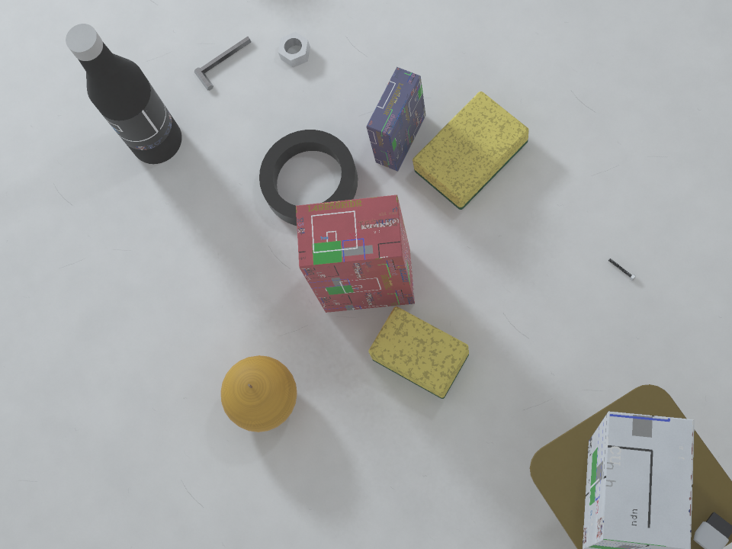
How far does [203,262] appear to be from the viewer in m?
1.139

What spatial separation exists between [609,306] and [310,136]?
1.215 ft

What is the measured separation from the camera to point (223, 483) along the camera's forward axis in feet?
3.498

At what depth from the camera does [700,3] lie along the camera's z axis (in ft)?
3.814

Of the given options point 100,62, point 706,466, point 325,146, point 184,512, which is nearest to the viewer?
point 706,466

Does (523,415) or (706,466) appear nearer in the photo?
(706,466)

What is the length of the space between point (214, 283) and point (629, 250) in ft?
1.460

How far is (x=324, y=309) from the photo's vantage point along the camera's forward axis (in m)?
1.096

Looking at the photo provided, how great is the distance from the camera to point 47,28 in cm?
125.0

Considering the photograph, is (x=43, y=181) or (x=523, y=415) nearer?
(x=523, y=415)

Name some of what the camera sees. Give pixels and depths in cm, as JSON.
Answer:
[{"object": "sponge", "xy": [418, 352], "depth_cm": 104.4}]

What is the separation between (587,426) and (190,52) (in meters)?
0.638

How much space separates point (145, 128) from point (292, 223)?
0.609 ft

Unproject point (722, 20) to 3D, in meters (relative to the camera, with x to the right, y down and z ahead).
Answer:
(0.396, -0.282, 1.153)

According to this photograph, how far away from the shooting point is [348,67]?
1.189 meters

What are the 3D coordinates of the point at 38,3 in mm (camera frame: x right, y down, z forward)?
(-399, -330, 1262)

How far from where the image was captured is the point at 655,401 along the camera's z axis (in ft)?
3.019

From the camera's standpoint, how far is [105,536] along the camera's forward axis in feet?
3.490
